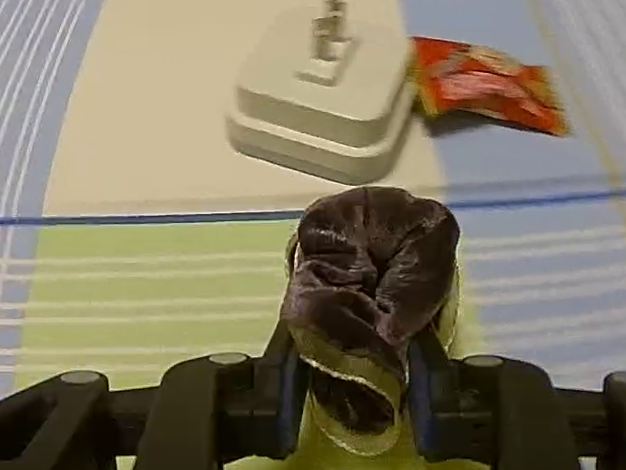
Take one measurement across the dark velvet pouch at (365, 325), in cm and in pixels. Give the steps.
Actual span ≈ 5.9 cm
Edges: (346, 448), (388, 187)
Span in pixels = sqrt((388 - 346)^2 + (448 - 187)^2) = 264 px
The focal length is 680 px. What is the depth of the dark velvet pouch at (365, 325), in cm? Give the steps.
Depth = focal length * actual span / span in pixels = 680 * 5.9 / 264 = 15.2 cm
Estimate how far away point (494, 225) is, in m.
0.238
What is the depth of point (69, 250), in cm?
21.5
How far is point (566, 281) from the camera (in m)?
0.223
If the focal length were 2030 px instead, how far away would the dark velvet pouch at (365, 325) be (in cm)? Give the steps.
Depth = focal length * actual span / span in pixels = 2030 * 5.9 / 264 = 45.4 cm
